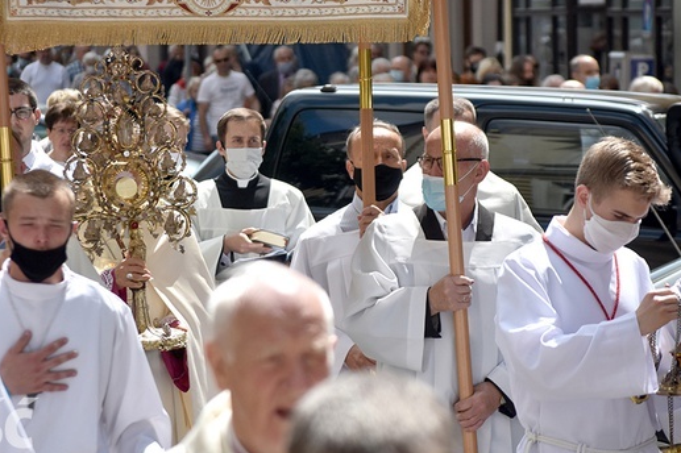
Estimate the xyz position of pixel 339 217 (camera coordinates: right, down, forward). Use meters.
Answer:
(-0.01, -0.04, 13.67)

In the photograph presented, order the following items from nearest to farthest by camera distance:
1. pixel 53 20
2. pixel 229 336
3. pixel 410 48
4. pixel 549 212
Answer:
1. pixel 229 336
2. pixel 53 20
3. pixel 549 212
4. pixel 410 48

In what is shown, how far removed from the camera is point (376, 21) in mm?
11749

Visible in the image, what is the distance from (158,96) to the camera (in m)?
11.8

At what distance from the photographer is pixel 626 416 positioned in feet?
33.1

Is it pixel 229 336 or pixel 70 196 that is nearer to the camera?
pixel 229 336

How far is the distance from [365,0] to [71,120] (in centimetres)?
610

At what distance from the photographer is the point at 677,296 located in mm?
9420

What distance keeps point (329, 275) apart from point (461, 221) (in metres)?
1.56

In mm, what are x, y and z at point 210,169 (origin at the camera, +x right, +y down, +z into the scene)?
(-835, -367, 20255)

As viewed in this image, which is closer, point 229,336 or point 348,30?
point 229,336

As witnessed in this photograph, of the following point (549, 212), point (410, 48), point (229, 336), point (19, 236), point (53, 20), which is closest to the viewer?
point (229, 336)

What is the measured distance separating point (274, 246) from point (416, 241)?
10.8 ft

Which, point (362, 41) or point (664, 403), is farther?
point (362, 41)

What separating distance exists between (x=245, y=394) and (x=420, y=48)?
29692 millimetres

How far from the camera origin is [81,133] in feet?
37.7

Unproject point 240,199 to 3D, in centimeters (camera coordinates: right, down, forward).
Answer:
(-52, -14, 1654)

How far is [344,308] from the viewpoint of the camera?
1300cm

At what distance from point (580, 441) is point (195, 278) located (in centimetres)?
306

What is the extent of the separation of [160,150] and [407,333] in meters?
1.12

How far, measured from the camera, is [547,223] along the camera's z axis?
57.0 ft

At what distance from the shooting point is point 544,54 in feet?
135

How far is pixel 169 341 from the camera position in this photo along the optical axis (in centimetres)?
1126
